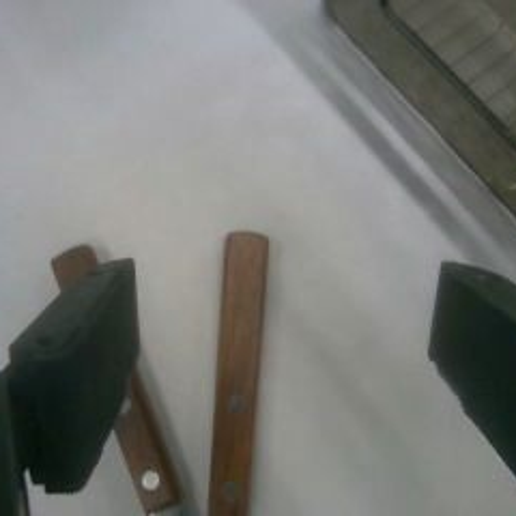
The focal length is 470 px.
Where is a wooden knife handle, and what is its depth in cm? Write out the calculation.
Position in the image: (248, 244)
Edges: (218, 373), (257, 375)
Size in pixels = sqrt((257 - 218)^2 + (375 - 373)^2) = 39 px
Physical size: about 1.3 cm
Distance from the camera = focal length * physical size / size in pixels = 470 * 1.3 / 39 = 15.7 cm
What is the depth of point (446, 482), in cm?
15.8
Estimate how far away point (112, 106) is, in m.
0.201
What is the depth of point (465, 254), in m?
0.174
